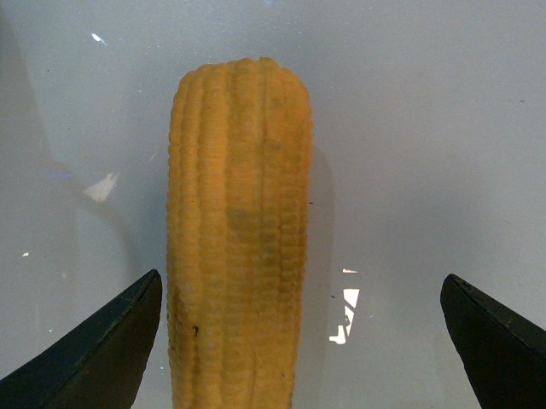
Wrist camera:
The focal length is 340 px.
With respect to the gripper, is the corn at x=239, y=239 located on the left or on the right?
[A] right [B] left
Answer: B
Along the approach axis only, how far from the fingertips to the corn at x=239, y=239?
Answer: 8 mm.
